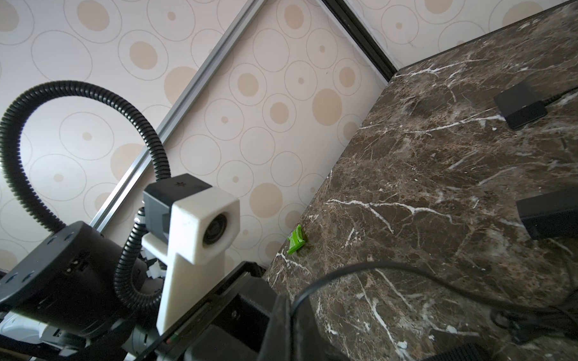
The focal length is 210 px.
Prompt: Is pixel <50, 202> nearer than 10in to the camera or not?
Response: No.

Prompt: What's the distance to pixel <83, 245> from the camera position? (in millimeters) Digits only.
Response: 146

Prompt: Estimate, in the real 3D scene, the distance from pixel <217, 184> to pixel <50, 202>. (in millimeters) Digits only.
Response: 364

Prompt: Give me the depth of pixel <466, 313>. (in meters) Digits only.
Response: 0.220

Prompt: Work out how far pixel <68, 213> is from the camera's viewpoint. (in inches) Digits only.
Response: 20.4

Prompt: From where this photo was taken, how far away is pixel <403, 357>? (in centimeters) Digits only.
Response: 24.3

